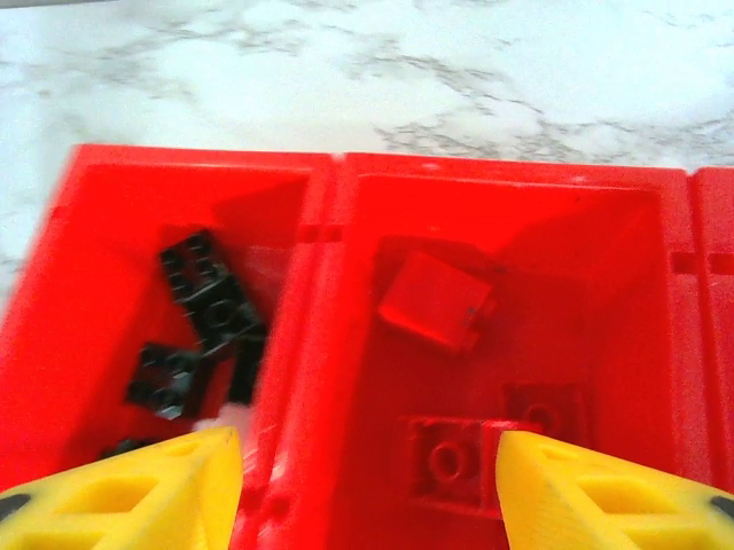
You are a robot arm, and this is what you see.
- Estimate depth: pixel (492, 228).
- 18.4 centimeters.
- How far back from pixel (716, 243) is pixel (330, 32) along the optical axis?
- 16.8 centimeters.
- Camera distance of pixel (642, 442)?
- 14.2 centimeters.
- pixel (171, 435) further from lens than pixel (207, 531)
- Yes.
